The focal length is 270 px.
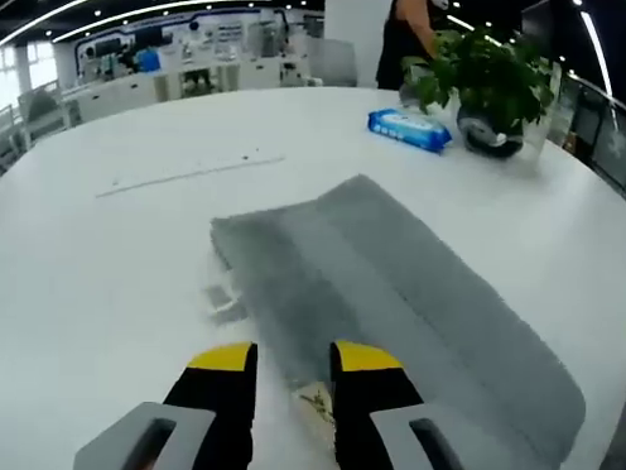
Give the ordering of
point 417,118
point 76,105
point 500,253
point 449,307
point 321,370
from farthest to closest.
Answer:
1. point 76,105
2. point 417,118
3. point 500,253
4. point 449,307
5. point 321,370

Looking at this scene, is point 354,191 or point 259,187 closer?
point 354,191

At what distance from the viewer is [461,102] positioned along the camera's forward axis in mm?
455

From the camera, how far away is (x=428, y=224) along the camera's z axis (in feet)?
0.941

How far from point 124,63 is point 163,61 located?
2.809 meters

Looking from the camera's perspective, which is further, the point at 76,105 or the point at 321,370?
the point at 76,105

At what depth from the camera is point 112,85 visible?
1.576 meters

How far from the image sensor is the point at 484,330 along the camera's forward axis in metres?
0.165

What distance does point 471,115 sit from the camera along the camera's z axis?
0.460 metres

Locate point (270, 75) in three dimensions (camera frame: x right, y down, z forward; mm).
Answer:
(-384, -1570, 2282)

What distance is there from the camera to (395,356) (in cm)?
15.0

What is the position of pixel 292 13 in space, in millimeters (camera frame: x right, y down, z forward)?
(-307, -4736, 4287)

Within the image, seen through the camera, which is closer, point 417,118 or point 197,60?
point 417,118

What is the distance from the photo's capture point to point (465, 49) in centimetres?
41.0

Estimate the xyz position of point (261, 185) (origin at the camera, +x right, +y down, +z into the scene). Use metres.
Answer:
(-0.062, -0.062, 0.323)

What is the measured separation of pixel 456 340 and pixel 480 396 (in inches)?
1.81

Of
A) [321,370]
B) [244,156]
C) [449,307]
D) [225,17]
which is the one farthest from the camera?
[225,17]

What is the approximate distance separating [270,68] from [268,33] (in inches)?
36.27

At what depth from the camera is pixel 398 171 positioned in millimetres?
386

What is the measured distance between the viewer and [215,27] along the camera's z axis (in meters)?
4.047

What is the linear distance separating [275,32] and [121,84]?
2005mm

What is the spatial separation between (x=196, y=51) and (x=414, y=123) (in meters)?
2.985

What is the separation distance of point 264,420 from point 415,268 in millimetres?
159
